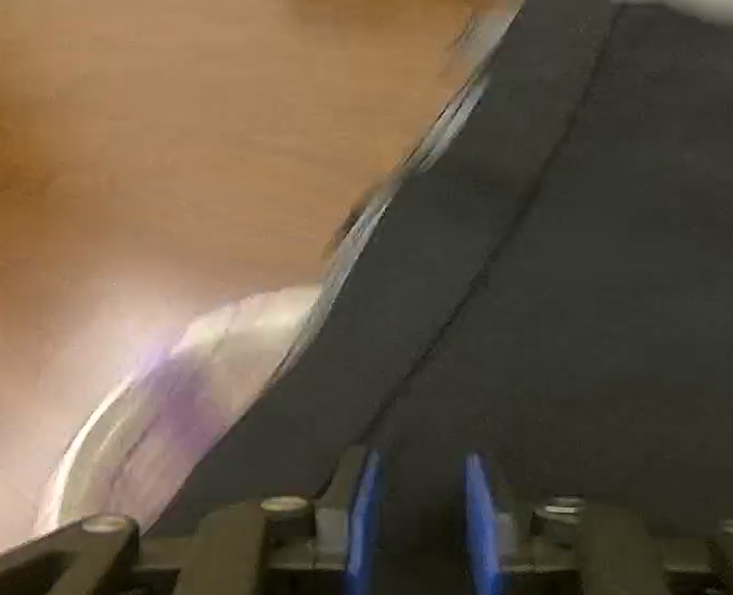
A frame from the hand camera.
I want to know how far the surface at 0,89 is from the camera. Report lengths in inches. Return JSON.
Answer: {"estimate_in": 74.1}
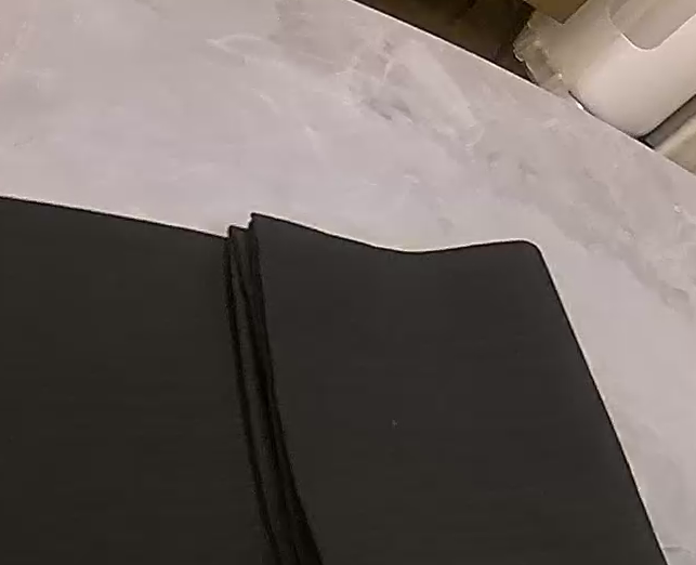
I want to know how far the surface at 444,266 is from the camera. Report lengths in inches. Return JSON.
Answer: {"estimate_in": 9.9}
